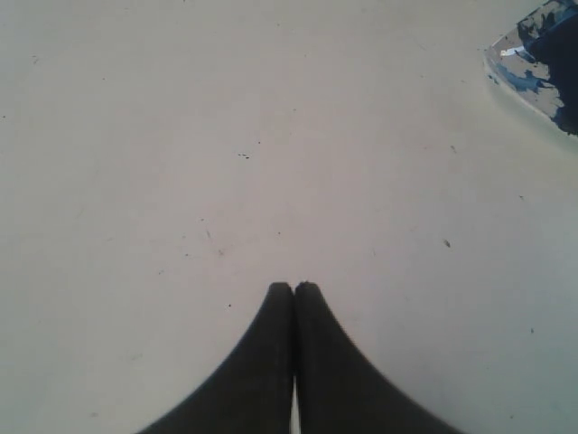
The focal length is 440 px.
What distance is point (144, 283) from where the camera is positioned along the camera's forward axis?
25.8 centimetres

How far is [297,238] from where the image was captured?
0.268m

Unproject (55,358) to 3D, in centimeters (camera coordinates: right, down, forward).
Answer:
(-12.2, 8.5, 23.8)

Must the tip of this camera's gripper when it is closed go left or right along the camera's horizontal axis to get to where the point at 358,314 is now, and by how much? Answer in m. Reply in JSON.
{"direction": "right", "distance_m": 0.037}

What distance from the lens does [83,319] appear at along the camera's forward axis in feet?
0.817

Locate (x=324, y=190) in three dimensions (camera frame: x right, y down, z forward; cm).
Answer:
(2.5, -0.5, 28.6)

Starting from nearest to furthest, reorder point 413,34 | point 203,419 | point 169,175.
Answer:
point 203,419 < point 169,175 < point 413,34

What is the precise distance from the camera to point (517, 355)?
0.223 metres

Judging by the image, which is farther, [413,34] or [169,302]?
[413,34]

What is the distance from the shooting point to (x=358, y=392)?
69 millimetres

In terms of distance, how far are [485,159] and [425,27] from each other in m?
0.148

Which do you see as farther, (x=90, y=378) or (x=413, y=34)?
(x=413, y=34)

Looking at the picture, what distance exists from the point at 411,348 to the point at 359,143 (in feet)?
0.459

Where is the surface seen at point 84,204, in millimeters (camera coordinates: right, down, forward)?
(-132, 5, 293)

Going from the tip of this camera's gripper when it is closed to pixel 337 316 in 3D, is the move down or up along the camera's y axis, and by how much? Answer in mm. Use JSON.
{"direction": "down", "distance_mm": 32}

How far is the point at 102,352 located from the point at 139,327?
0.021 meters

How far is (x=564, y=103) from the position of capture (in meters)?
0.304

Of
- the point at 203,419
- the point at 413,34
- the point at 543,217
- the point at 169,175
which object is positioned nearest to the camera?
the point at 203,419

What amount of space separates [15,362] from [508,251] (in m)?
0.275

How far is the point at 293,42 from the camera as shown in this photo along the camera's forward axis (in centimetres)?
38.7

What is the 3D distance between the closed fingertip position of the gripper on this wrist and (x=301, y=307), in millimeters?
21

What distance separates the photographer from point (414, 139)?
306mm

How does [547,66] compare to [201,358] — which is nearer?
[201,358]

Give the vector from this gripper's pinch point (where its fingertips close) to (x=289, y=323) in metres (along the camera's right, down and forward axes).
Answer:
(-0.001, -0.006, -0.027)

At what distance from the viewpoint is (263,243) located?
0.876 feet

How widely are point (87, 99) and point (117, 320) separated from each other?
196 mm

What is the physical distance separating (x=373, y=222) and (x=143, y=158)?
0.165 meters
